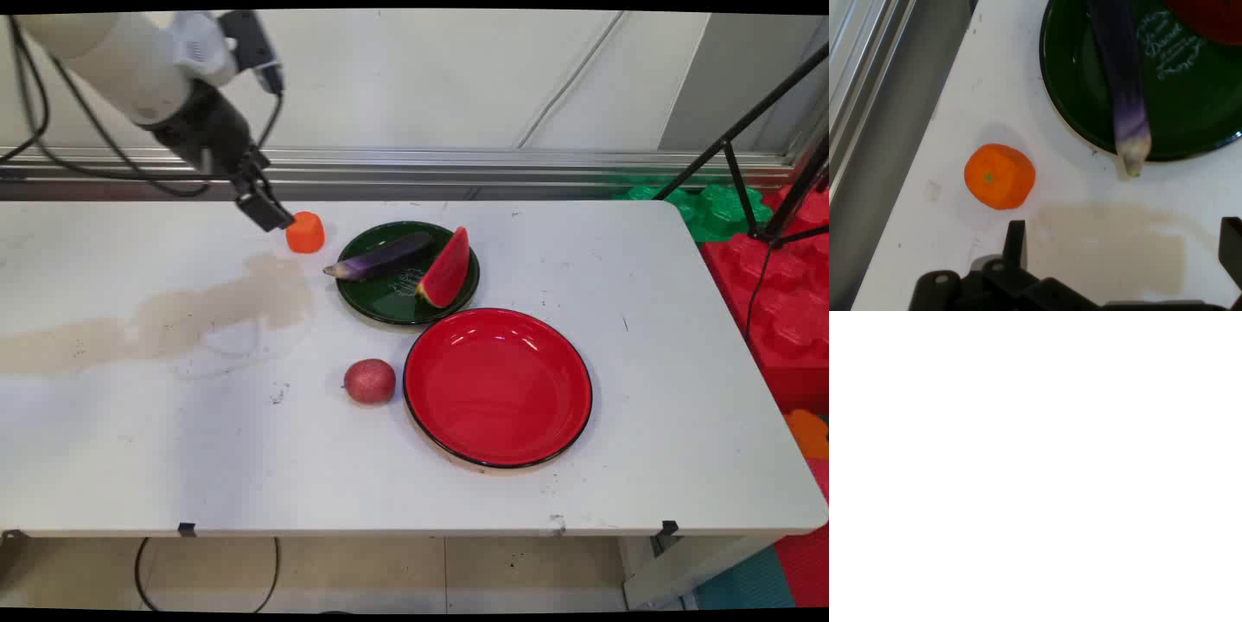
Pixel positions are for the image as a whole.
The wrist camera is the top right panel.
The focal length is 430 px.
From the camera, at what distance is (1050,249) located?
0.423 metres

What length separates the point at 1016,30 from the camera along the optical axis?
0.466m

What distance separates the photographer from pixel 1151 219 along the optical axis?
1.299 ft

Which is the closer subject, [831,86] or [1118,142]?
[1118,142]

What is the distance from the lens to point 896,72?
0.621 meters

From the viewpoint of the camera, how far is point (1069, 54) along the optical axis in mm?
430

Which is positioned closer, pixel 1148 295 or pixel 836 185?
pixel 1148 295

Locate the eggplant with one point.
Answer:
(1122, 76)

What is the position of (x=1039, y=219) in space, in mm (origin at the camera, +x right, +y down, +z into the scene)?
(4, 64, 430)

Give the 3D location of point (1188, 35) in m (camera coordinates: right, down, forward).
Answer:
(0.141, -0.111, 0.404)

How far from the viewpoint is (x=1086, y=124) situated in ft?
1.312

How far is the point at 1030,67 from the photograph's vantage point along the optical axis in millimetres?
455

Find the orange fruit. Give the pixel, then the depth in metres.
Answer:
(998,176), 0.396 metres

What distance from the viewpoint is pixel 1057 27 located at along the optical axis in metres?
0.425

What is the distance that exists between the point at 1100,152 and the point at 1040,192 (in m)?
0.071

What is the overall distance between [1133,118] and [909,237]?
26.9cm

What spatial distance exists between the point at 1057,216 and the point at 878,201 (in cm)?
36.1

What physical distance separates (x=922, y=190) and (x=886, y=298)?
0.402 ft

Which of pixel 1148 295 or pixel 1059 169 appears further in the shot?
pixel 1059 169
